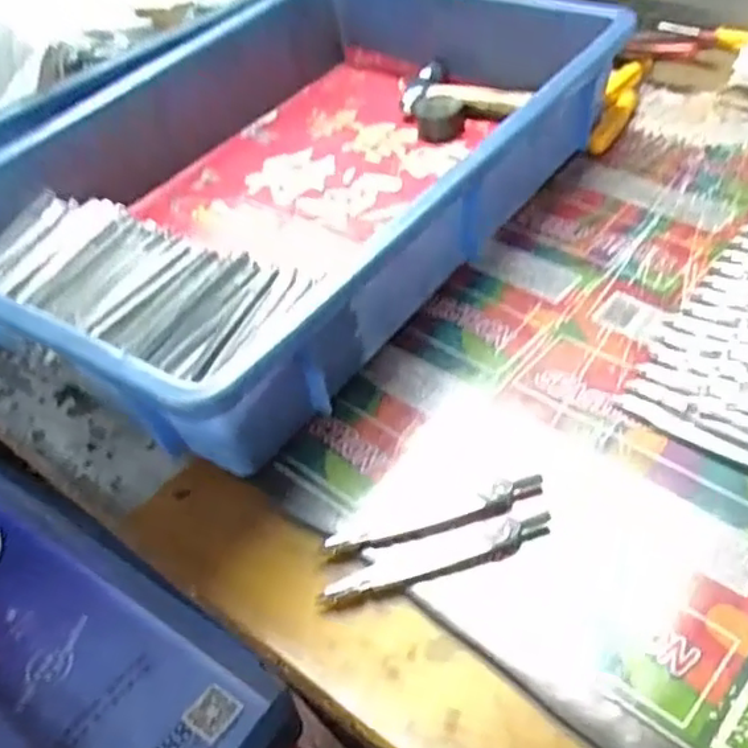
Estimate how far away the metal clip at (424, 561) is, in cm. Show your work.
Opposite edges: (320, 594), (550, 522)
Physical size ≈ 11.1 cm
Apparent size = sqrt((550 - 320)^2 + (594 - 522)^2) = 241 px
Focal length ≈ 750 px
Depth = focal length * physical size / apparent size = 750 * 11.1 / 241 = 34.5 cm
